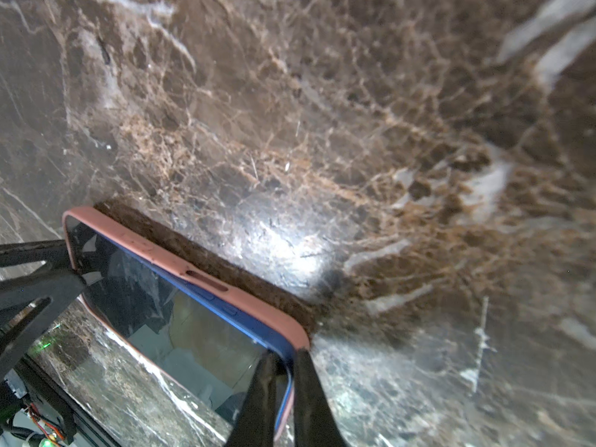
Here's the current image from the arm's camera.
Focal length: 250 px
Of the point at (66, 44) and the point at (36, 214), the one nearer the lens is the point at (66, 44).
Taking depth into account, the point at (66, 44) and the point at (238, 102) are 9.5 centimetres apart.
The distance from the camera to the point at (342, 217) is 8.6 centimetres.
The real-world distance between the point at (342, 217) and the point at (365, 342) is approximately 4.8 centimetres.
